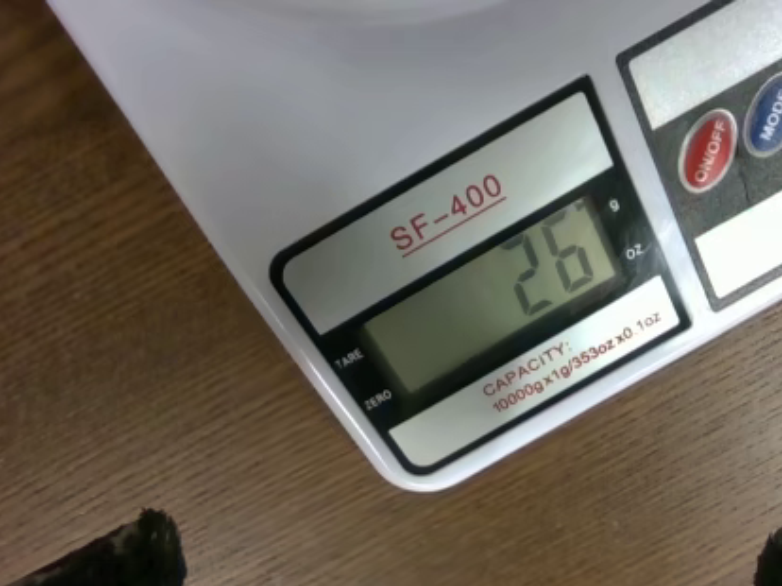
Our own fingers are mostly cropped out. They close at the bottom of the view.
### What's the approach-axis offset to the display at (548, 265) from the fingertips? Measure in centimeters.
4.4

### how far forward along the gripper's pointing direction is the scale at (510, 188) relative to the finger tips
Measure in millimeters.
44

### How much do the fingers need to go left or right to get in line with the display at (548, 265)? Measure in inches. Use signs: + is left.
-0.6

